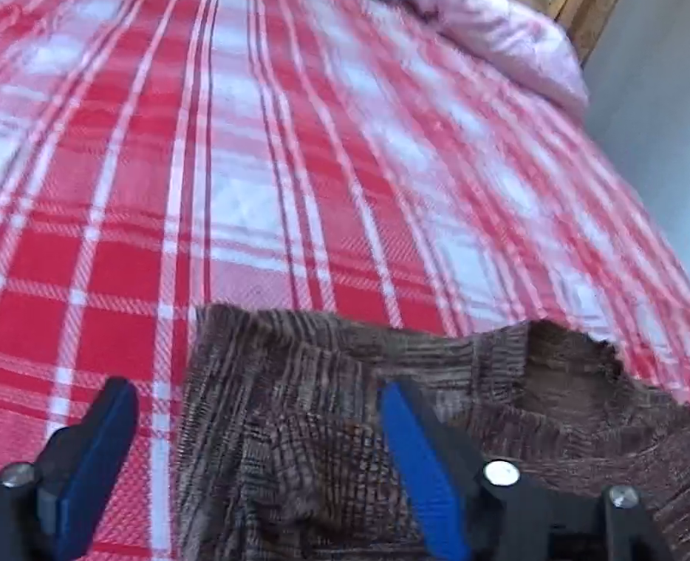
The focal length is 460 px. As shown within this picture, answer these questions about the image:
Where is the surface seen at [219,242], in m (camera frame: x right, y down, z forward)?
(-0.065, -0.020, 0.229)

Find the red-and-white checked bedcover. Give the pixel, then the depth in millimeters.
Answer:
(49,179), 206 millimeters

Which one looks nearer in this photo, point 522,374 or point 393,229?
point 522,374

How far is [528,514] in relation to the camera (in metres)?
0.066

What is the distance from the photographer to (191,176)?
0.831 ft

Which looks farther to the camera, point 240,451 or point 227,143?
point 227,143

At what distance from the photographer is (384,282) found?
26.6cm

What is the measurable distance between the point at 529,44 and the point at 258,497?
1.338 m

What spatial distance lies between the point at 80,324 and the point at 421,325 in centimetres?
17.9

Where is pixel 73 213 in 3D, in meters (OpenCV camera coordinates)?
(-0.137, -0.034, 0.200)

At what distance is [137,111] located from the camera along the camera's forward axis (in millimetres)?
279

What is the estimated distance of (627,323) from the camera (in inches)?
16.36

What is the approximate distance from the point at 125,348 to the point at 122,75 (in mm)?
253

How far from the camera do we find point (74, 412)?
0.143 metres

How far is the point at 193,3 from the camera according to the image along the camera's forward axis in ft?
1.663

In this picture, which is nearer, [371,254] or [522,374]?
[522,374]

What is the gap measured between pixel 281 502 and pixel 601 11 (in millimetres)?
1982

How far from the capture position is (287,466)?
0.534 feet
